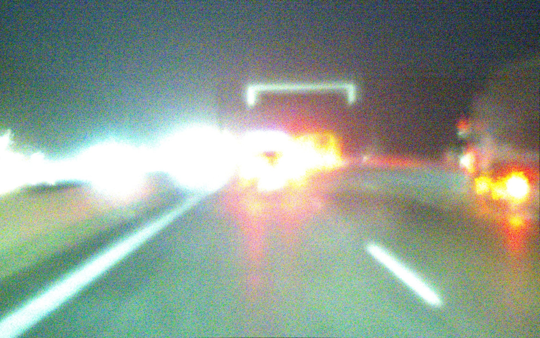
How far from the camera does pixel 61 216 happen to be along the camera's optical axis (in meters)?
15.3

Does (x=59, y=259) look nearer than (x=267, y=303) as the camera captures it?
No

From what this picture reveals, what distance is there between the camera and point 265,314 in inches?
346

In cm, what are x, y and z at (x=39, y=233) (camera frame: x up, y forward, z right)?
(-95, 1364, -323)

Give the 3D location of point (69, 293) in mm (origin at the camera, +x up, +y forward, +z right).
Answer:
(-1336, 10170, -2099)

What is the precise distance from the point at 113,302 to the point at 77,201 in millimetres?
7378

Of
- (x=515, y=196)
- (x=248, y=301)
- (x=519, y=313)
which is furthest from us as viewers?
(x=515, y=196)

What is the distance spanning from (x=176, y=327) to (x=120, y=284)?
9.11ft

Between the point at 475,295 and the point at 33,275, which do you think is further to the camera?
the point at 33,275

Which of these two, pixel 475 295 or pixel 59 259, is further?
pixel 59 259

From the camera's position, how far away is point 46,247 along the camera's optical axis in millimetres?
13504

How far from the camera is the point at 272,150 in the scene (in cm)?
3088

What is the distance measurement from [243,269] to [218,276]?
815 mm

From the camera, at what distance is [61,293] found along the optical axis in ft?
33.4

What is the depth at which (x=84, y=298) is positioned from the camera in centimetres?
985

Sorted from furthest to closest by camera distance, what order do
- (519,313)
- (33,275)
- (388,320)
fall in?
1. (33,275)
2. (519,313)
3. (388,320)

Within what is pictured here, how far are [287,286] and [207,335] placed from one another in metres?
2.93

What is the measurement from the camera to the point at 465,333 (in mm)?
8068

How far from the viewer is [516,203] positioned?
78.9ft

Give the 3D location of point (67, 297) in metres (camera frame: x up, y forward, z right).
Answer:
(-1.35, 9.91, -2.06)

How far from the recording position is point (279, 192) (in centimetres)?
3072

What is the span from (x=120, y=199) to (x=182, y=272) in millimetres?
9848

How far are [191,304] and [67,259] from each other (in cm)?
455
